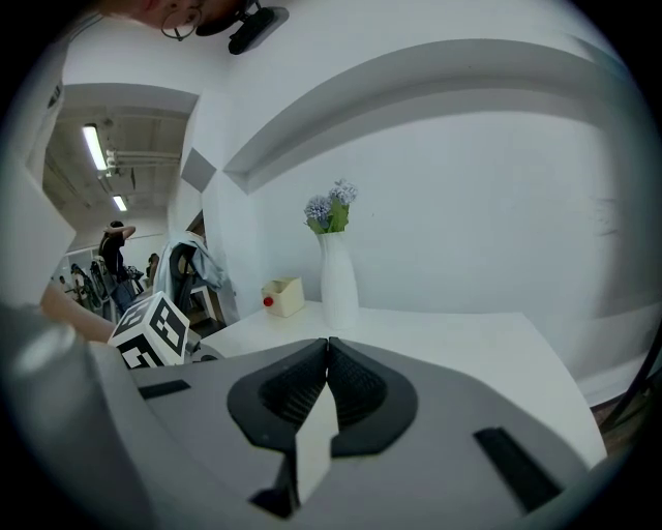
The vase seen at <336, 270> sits 0.364 meters from the camera.
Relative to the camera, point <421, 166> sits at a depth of 0.409 meters.
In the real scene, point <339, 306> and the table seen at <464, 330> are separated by 0.299 meters, point to point.
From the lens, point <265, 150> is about 0.697 meters away.
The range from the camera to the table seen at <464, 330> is 0.269 meters.
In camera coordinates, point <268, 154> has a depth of 0.741 meters.
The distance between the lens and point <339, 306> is 0.372 meters.
